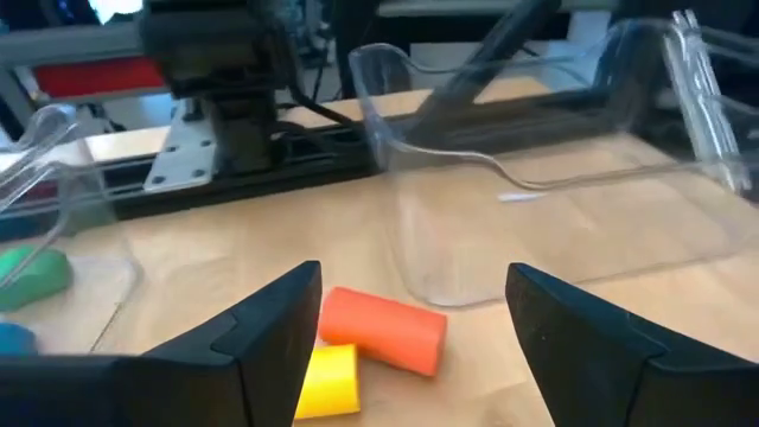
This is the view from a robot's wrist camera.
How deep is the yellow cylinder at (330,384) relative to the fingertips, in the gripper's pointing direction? ~3.4 cm
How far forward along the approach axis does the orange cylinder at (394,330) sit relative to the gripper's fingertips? ~5.7 cm
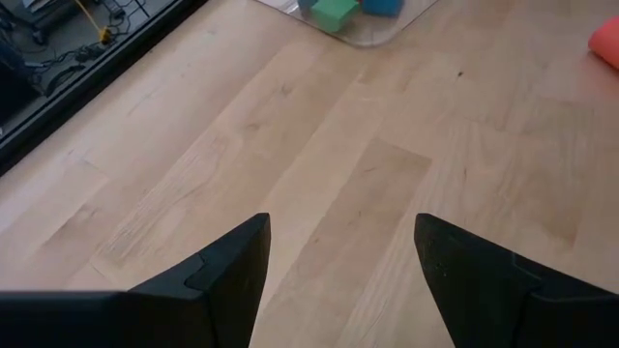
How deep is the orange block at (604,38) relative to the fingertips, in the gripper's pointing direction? ~16.1 cm
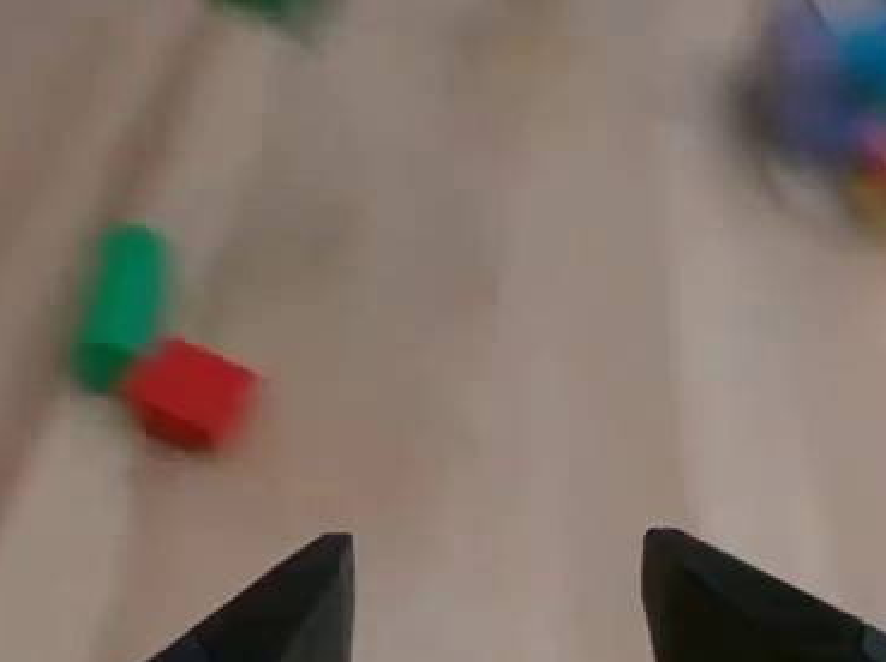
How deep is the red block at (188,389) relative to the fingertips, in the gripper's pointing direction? ~15.6 cm
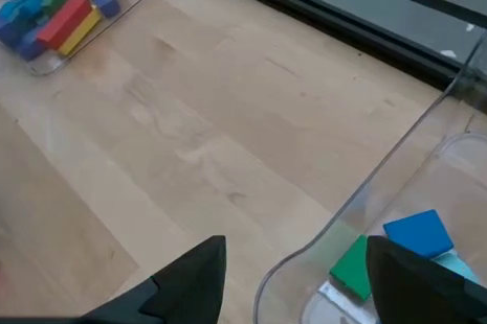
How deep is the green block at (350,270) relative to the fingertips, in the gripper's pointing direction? ~10.5 cm
